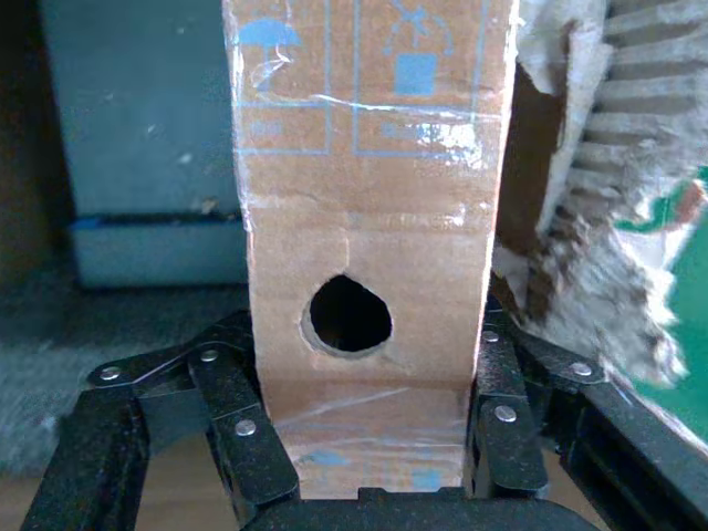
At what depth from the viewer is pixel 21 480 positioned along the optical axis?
0.27 metres

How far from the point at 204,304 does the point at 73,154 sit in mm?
127

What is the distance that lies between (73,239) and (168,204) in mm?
62

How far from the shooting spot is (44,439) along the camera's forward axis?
0.858ft

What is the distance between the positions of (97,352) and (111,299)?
6.1 centimetres

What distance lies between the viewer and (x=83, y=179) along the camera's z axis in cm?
31.1

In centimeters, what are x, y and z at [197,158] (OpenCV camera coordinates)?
(-10.1, -6.9, 31.2)

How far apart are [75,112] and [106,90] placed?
2.5 cm

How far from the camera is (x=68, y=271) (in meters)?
0.34

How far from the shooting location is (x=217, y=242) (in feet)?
1.03

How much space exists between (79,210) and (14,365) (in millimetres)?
112

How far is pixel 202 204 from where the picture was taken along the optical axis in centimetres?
32.2

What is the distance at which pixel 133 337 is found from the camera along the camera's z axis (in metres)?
0.26

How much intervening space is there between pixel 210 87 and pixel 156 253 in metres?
0.11

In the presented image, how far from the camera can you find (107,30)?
284 mm

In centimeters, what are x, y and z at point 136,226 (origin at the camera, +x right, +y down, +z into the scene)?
(-13.8, -2.5, 30.6)

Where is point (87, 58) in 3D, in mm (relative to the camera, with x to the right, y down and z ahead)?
(-159, -124, 288)

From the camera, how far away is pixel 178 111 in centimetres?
30.2
